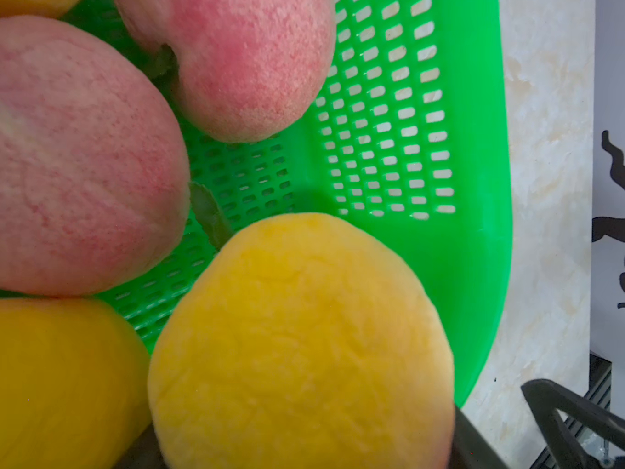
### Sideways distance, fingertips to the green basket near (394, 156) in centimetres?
right: 4.3 cm

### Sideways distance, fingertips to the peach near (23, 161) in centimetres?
left: 5.9 cm

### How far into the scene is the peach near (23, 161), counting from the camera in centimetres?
approximately 6.5 cm

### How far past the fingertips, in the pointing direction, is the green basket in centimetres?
approximately 8.3 cm

